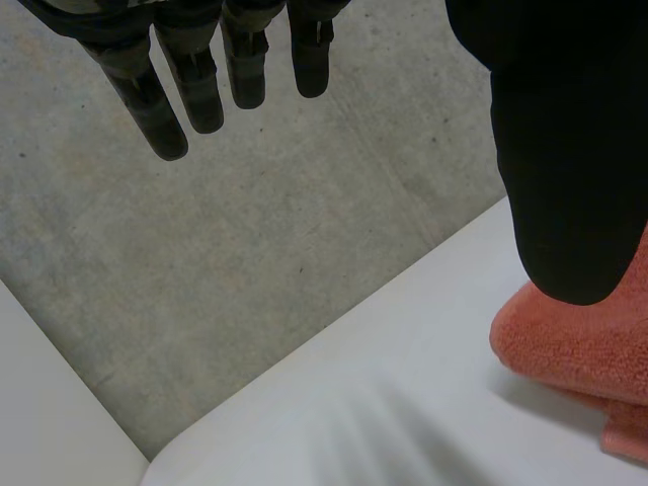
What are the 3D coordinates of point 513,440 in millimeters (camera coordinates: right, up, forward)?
(112, -116, 234)

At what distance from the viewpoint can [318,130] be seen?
0.632 metres

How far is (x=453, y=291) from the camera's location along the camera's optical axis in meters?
0.479

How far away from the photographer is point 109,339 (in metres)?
0.592

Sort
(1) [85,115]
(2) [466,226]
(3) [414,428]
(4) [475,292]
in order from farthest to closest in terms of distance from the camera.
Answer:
(2) [466,226]
(1) [85,115]
(4) [475,292]
(3) [414,428]

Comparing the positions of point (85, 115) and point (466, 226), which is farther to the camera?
point (466, 226)

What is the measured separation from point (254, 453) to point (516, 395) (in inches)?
10.71

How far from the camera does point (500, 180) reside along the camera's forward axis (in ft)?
2.262

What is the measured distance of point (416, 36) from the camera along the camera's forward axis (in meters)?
0.652

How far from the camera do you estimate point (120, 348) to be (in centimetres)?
59.6

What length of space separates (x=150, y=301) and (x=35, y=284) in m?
0.160

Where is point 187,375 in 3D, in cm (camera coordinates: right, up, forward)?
(-21.3, -20.0, 61.4)

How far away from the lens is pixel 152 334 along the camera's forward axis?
603 millimetres

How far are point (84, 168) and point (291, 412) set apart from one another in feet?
1.489

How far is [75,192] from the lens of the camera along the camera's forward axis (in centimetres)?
57.6

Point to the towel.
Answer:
[578, 353]

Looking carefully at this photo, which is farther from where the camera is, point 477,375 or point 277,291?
point 277,291

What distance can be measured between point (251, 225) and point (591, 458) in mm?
509
